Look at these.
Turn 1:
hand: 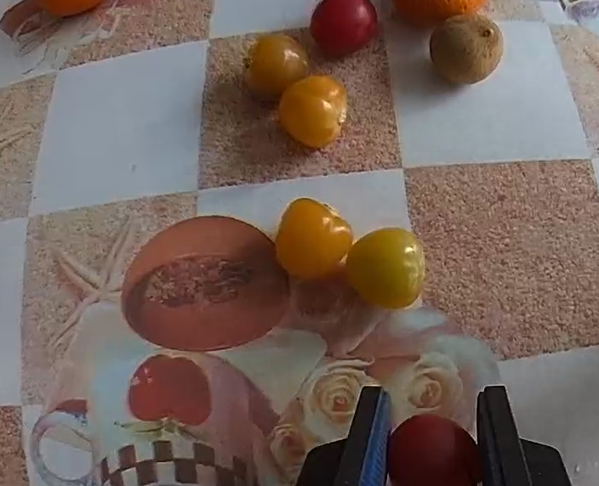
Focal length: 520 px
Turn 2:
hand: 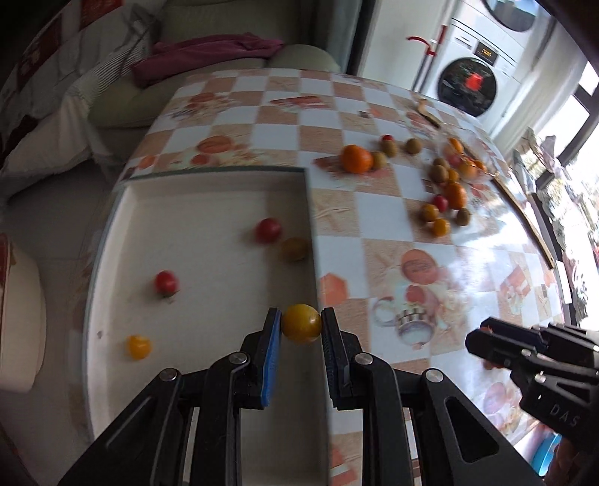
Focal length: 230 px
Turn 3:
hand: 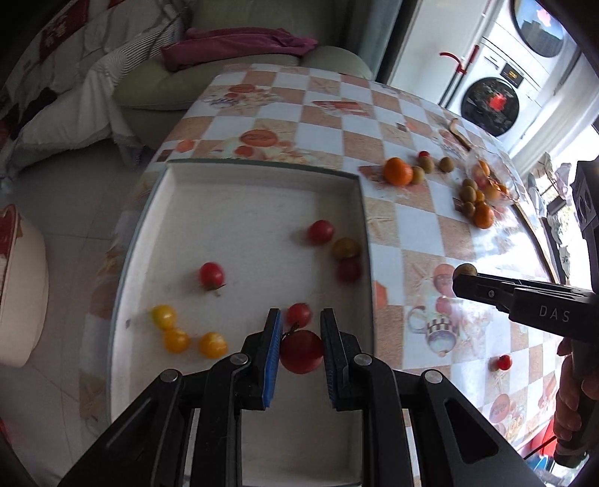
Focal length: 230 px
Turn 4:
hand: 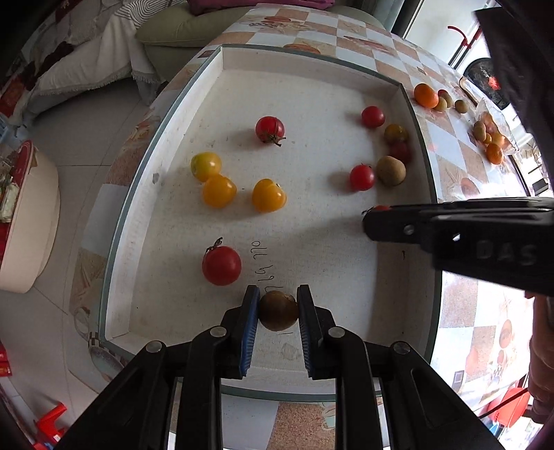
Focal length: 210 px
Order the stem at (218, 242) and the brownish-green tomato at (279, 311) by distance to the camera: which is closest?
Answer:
The brownish-green tomato.
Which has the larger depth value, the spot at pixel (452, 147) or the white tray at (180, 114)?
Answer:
The spot at pixel (452, 147).
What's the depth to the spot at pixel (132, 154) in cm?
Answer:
15.5 cm.
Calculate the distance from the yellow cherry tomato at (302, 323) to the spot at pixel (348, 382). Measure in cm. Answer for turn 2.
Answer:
4.6 cm.
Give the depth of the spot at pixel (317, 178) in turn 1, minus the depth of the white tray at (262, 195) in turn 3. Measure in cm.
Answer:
-7.5 cm.
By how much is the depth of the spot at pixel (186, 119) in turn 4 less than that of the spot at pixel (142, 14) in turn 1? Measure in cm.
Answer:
4.4 cm.
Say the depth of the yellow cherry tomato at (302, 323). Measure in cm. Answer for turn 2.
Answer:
11.1 cm.
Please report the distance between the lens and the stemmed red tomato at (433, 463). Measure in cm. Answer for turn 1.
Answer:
10.4 cm.
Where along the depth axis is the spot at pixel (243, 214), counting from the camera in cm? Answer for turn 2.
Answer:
23.0 cm.
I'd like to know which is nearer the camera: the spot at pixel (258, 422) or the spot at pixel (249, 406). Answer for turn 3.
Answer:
The spot at pixel (249, 406).
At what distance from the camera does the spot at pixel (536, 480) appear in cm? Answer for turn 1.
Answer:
7.4 cm.
